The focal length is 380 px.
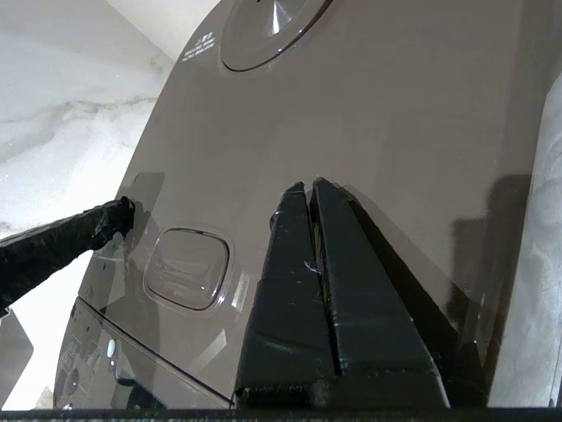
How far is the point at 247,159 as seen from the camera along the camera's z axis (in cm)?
21.5

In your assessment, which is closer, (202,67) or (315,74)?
(315,74)

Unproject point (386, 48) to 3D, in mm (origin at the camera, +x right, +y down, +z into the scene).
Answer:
(50, -78, 179)

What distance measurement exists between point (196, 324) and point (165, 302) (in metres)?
0.032

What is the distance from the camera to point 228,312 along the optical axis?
175 mm

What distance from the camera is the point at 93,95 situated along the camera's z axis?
0.652 m

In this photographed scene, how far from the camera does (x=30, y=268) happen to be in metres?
0.208

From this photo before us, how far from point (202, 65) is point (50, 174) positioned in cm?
46.4

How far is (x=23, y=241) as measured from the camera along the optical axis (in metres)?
0.206

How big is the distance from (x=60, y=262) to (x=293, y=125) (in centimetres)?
15.5

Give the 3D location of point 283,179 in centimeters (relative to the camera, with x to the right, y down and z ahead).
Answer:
(0.1, -1.6, 18.9)

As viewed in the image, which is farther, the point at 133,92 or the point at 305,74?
the point at 133,92

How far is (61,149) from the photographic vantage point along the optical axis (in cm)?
63.4

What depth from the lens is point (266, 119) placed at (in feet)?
0.725

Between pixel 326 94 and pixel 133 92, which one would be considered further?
pixel 133 92

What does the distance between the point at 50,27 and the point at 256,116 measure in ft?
1.852

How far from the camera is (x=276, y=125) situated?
213mm
